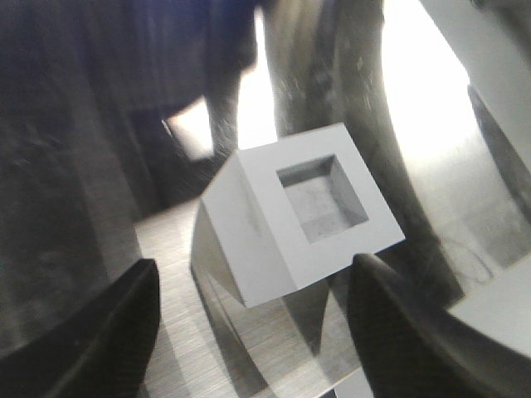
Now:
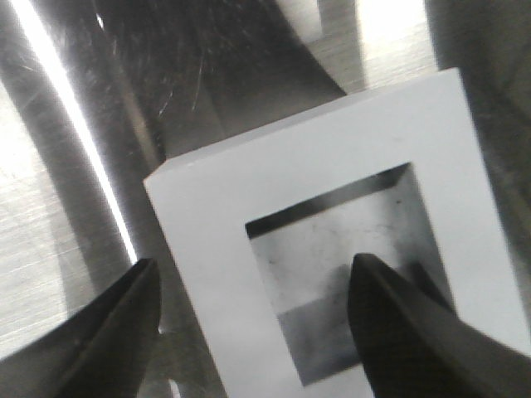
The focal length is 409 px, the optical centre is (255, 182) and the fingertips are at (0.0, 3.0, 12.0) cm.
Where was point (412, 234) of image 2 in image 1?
[341, 193]
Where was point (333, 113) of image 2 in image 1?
[300, 134]
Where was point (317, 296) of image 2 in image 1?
[307, 220]
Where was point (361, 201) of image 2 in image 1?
[316, 179]
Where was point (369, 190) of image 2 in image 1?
[318, 175]
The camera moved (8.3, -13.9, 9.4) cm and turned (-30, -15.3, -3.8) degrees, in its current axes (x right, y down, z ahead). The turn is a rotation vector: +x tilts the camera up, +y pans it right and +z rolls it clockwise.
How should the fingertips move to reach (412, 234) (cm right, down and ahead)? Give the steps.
In image 1: (341, 193)
Lens distortion: small
Corrected for the turn = (341, 193) rotated by (30, 15.3, 3.8) degrees = (497, -41)
Disparity in y = -41 − 234 = -275 px
Pixels from centre = -41 − 182 = -223 px
Depth = (focal length × move down − pixels from centre × move ahead) ÷ disparity = (409 × (-13.9) − (-223) × 9.4) ÷ (-275) = (-5685.1 − (-2096.2)) ÷ (-275) = -3588.9 ÷ (-275) = 13.1 cm
Right of the camera = (x − centre x) × depth ÷ focal length = (412 − 255) × 13.1 ÷ 409 = 5.0 cm
Down from the camera = (y − centre y) × depth ÷ focal length = (234 − 182) × 13.1 ÷ 409 = 1.7 cm
Offset = (right, down, depth) − fingertips = (5.0, 1.7, 13.1) − (0.0, 3.0, 12.0) = (5.0, -1.3, 1.1) cm
Is that point where the fingertips would close? maybe
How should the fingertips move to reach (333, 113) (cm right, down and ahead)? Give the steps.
In image 1: (300, 134)
Lens distortion: small
Corrected for the turn = (300, 134) rotated by (30, 15.3, 3.8) degrees = (460, -131)
Disparity in y = -131 − 113 = -244 px
Pixels from centre = -131 − 182 = -313 px
Depth = (focal length × move down − pixels from centre × move ahead) ÷ disparity = (409 × (-13.9) − (-313) × 9.4) ÷ (-244) = (-5685.1 − (-2942.2)) ÷ (-244) = -2742.9 ÷ (-244) = 11.2 cm
Right of the camera = (x − centre x) × depth ÷ focal length = (333 − 255) × 11.2 ÷ 409 = 2.1 cm
Down from the camera = (y − centre y) × depth ÷ focal length = (113 − 182) × 11.2 ÷ 409 = -1.9 cm
Offset = (right, down, depth) − fingertips = (2.1, -1.9, 11.2) − (0.0, 3.0, 12.0) = (2.1, -4.9, -0.8) cm
Is that point where the fingertips would close? no
